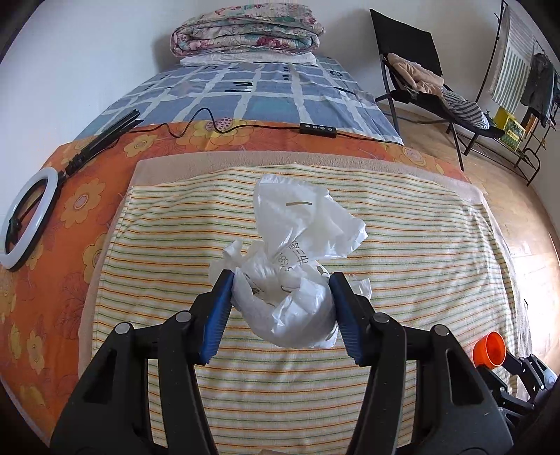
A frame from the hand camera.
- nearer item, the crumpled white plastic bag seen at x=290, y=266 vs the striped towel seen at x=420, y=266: the crumpled white plastic bag
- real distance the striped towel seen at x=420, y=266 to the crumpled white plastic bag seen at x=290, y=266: 0.179m
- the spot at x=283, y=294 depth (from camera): 0.099m
